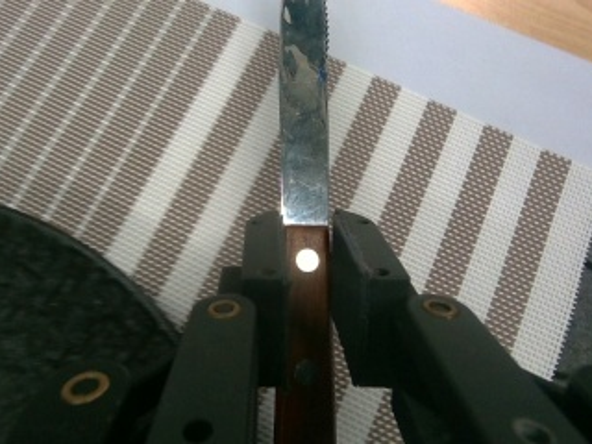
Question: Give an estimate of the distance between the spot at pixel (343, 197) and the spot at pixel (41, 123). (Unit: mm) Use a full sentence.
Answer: The spot at pixel (41, 123) lies at a distance from the spot at pixel (343, 197) of about 111 millimeters.

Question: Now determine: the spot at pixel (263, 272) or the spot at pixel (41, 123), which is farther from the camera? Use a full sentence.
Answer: Comparing the spot at pixel (263, 272) with the spot at pixel (41, 123), the object at greater depth is the spot at pixel (41, 123).

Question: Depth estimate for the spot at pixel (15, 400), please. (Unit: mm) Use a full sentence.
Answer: From where the picture was taken, the spot at pixel (15, 400) is about 107 millimeters away.

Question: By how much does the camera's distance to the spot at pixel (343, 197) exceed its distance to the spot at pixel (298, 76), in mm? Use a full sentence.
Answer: Along the optical axis, the spot at pixel (343, 197) is offset behind the spot at pixel (298, 76) by 42 millimeters.

